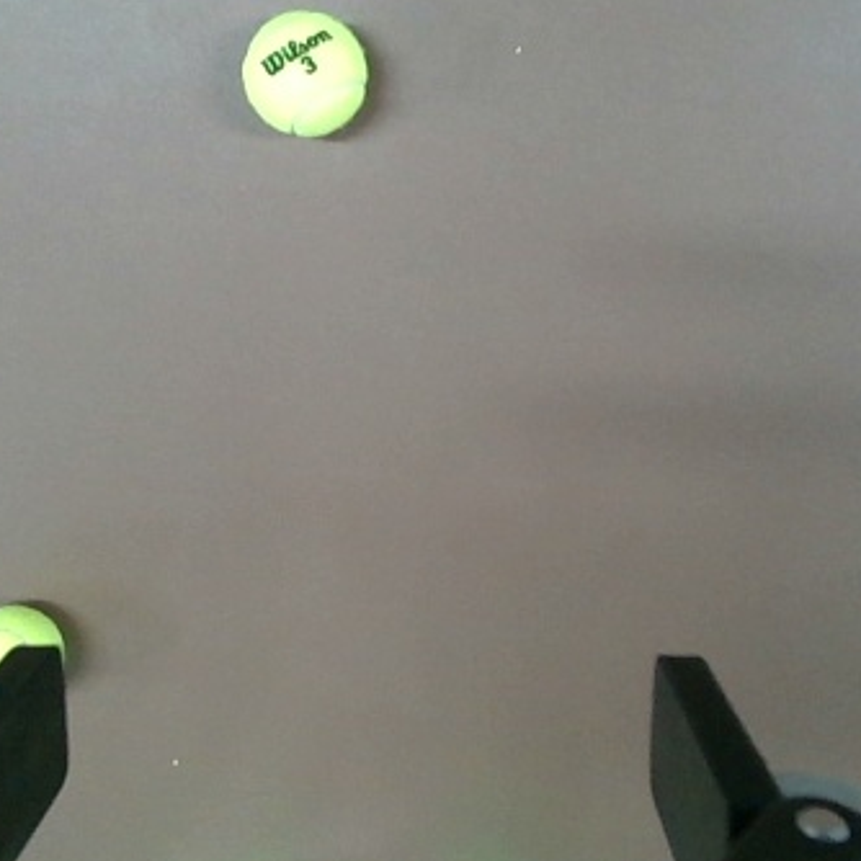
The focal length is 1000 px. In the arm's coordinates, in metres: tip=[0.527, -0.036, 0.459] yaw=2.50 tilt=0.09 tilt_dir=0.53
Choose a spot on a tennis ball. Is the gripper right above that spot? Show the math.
Tennis ball: at (302, 65)
Where the gripper would land: (433, 304)
Gap right in the picture ≈ -0.067 m
Gap up in the picture ≈ 0.140 m
Picture right, in the arm's axes = (cos(yaw), sin(yaw)) = (cos(2.50), sin(2.50)) = (-0.801, 0.598)
Picture up, in the arm's axes = (-sin(yaw), cos(yaw)) = (-0.598, -0.801)
Move = gap right × picture right + gap up × picture up = -0.067 × (-0.801, 0.598) + 0.140 × (-0.598, -0.801) = (-0.030, -0.152) m
Target = tip + move = (0.527, -0.036) + (-0.030, -0.152) = (0.497, -0.188) m
Length of the move = √((-0.030)² + (-0.152)²) = 0.155 m
Lined up (within 0.02 m)? 0.155 ≥ 0.02, so no
